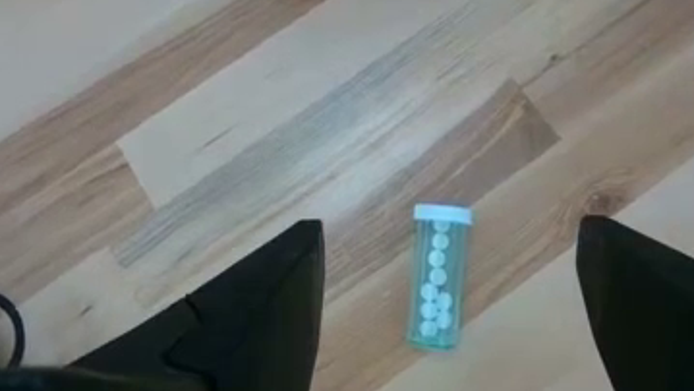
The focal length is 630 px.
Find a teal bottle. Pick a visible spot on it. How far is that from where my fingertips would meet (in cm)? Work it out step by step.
Where the fingertips would meet: pixel (450, 247), depth ≈ 11.0 cm
Teal bottle: pixel (433, 275), depth ≈ 28.4 cm
Forward = object depth - fingertip depth = 28.4 - 11.0 = 17.4 cm
Right of the fingertips ≈ 0.9 cm
Down from the fingertips ≈ 4.3 cm
Distance = √(forward² + right² + down²) = √(17.4² + 0.9² + 4.3²) = 17.9 cm
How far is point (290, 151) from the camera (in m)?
0.317
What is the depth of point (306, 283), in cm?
8.9
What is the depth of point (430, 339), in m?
0.281
